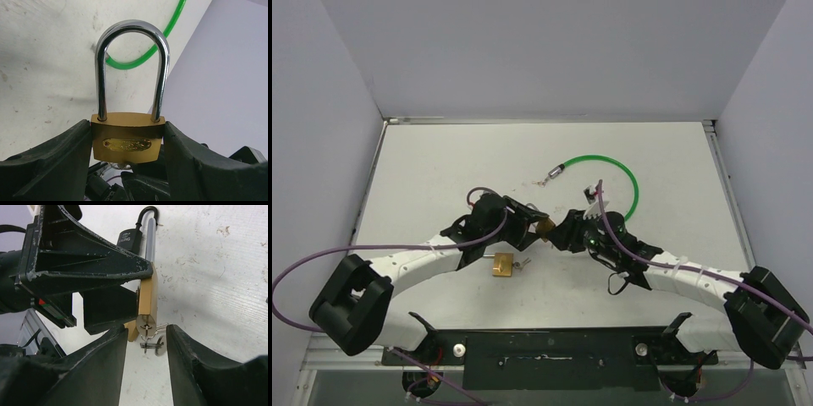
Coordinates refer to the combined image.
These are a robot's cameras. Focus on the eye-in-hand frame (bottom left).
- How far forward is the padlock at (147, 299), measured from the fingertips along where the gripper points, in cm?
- 0.7 cm.
